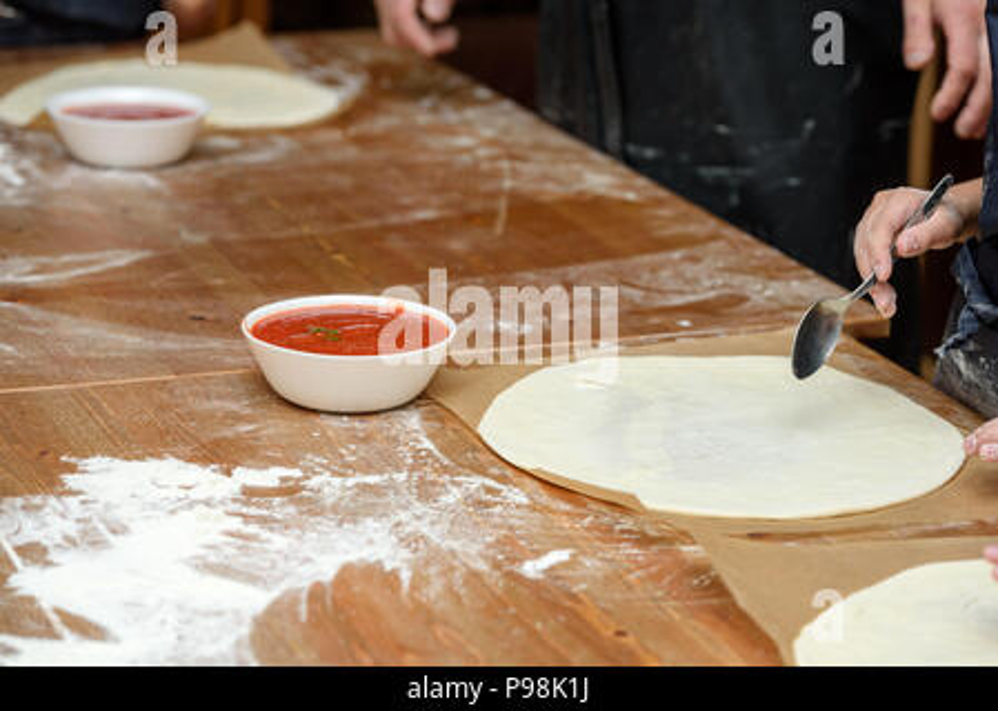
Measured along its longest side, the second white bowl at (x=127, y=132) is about 0.12 metres.
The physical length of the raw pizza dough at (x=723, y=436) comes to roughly 0.31 metres.
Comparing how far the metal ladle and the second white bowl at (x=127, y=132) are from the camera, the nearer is the metal ladle.
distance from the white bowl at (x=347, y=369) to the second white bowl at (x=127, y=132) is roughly 0.57 metres
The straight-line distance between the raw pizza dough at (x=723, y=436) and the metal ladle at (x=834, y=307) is 0.12 metres.
